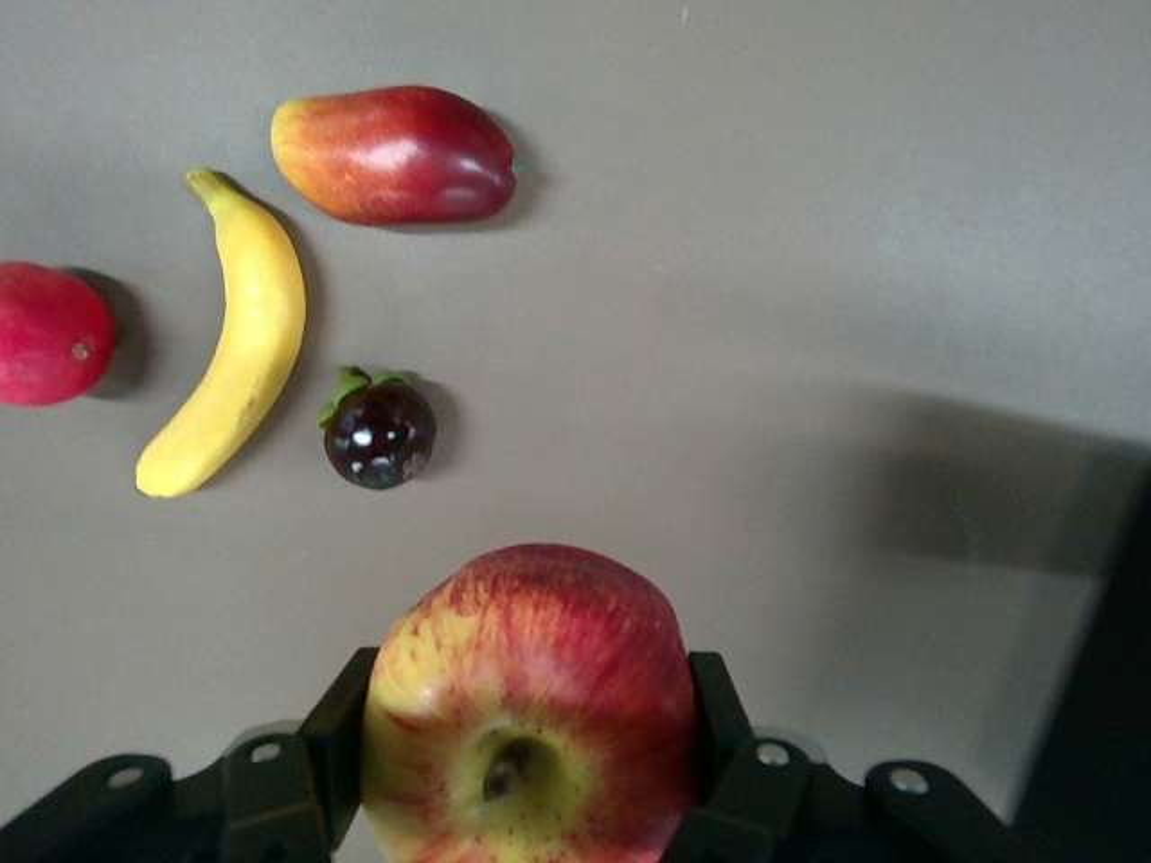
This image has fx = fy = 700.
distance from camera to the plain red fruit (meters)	0.354
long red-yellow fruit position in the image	<396, 153>
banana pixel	<225, 349>
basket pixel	Not in this picture
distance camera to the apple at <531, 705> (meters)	0.126
